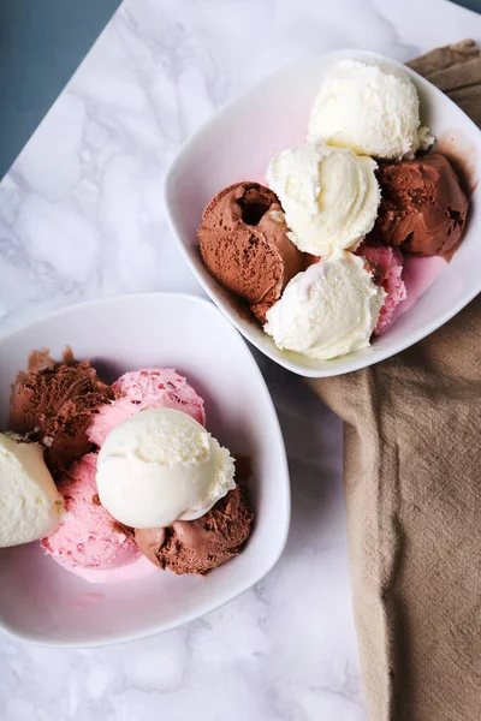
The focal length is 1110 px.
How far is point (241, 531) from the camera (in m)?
0.486
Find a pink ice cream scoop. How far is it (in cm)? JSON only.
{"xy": [91, 532], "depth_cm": 49.0}
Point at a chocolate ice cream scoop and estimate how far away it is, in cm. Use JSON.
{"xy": [249, 244], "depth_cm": 47.1}
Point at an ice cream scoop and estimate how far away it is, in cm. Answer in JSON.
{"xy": [161, 470], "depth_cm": 46.0}
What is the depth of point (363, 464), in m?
0.495
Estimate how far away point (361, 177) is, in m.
0.471
